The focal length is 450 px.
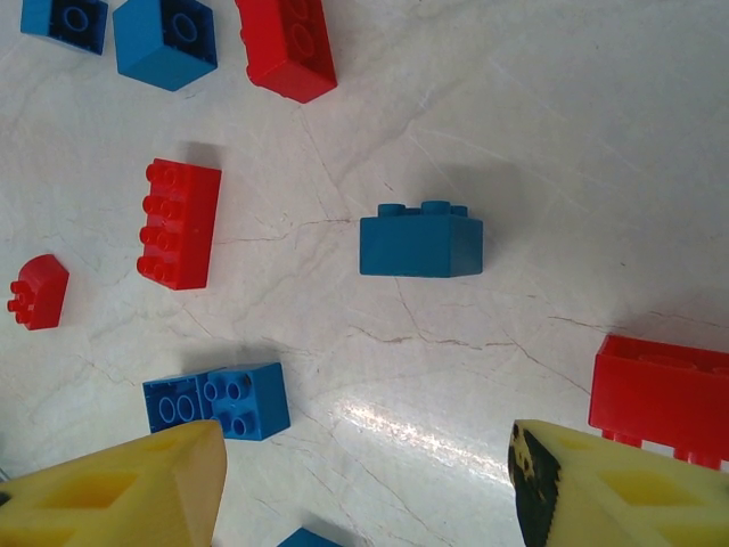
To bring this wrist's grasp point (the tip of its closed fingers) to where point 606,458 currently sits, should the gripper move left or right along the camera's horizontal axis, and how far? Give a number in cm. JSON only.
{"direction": "right", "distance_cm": 3.8}

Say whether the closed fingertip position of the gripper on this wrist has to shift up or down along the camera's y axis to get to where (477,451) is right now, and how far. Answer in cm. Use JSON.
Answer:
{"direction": "down", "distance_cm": 2.9}

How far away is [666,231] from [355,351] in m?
0.119

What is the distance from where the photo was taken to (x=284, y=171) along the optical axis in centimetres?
20.8

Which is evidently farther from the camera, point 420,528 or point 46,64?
point 46,64

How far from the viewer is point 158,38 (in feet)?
0.668

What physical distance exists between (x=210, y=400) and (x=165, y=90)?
17.5cm

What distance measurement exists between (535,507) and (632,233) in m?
0.091

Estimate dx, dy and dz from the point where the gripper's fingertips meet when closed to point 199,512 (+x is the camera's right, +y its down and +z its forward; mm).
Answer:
(-30, 8, -13)

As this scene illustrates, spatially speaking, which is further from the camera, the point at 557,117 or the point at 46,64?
the point at 46,64

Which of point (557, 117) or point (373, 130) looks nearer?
point (557, 117)

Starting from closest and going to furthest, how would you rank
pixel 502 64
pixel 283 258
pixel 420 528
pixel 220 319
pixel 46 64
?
pixel 502 64 → pixel 420 528 → pixel 283 258 → pixel 220 319 → pixel 46 64

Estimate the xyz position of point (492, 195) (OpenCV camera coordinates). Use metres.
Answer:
(0.047, -0.028, 0.156)

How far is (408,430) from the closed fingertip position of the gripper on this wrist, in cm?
9.1

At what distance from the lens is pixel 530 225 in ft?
0.490

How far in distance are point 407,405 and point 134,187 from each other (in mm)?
213

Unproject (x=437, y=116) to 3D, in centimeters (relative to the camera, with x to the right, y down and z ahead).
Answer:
(2.9, -5.9, 16.5)

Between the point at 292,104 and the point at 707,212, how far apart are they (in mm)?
162

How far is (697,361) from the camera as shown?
120 millimetres

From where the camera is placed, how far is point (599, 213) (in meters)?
0.138

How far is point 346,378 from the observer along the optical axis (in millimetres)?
194

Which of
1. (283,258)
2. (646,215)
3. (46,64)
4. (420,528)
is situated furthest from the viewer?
(46,64)

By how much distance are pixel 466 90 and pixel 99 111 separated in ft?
0.830

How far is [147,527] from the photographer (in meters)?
0.062

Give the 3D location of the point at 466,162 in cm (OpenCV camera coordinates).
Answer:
(3.9, -4.0, 16.0)

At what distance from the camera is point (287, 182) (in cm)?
20.7

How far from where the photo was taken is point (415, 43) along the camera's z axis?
16.9 cm
